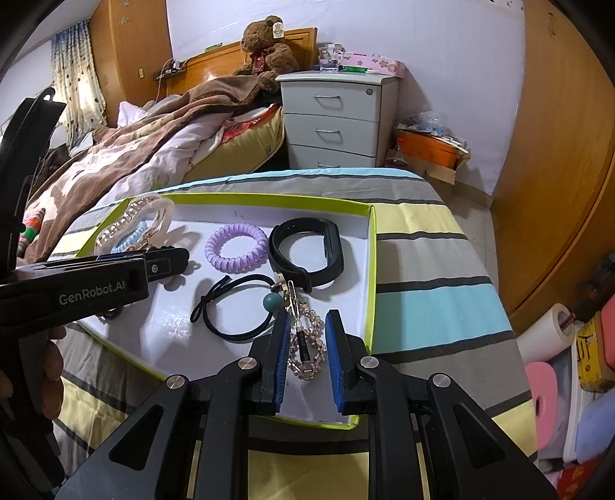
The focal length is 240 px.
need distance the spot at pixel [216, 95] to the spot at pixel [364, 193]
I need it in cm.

93.7 centimeters

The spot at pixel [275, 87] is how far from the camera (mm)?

789 millimeters

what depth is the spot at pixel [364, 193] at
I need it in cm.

23.7 centimeters

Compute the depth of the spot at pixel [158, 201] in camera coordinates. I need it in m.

0.176 meters

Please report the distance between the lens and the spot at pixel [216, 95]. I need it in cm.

77.9 centimeters

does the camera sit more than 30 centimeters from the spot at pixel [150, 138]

yes

